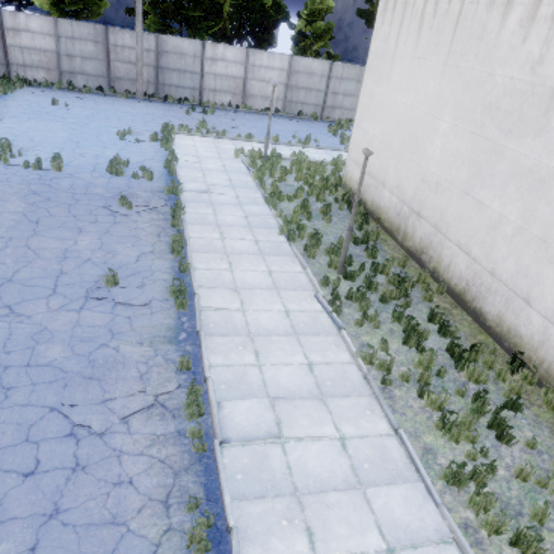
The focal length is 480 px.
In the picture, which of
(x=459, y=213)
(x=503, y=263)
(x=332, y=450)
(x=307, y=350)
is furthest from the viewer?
(x=459, y=213)

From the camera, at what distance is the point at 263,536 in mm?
5935

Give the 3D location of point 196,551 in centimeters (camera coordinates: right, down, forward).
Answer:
(-97, 335, 559)

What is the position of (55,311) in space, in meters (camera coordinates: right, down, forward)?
(-4.48, 0.75, 9.85)

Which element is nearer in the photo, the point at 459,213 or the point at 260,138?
the point at 459,213

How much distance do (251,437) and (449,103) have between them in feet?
35.4

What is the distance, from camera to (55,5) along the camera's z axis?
103 feet

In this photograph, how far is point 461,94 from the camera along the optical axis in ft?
43.0

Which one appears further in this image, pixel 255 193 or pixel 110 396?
pixel 255 193

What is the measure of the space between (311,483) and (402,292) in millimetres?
6715

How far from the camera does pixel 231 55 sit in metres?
33.4

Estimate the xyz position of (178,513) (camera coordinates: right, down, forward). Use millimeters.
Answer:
(-1284, 3121, 6078)

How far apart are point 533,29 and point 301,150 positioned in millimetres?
16220

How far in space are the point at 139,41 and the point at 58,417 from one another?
1137 inches

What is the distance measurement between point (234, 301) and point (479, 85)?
8.07m

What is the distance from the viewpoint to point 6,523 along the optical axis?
18.6 feet

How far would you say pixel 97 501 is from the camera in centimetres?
609

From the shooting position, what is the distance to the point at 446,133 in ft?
44.9

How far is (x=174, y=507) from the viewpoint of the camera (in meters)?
6.15

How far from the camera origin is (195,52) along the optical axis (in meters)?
32.9

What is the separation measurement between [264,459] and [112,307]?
505cm

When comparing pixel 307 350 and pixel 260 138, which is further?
pixel 260 138

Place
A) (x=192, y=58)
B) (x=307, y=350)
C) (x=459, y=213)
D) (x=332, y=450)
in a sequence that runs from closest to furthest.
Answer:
(x=332, y=450), (x=307, y=350), (x=459, y=213), (x=192, y=58)
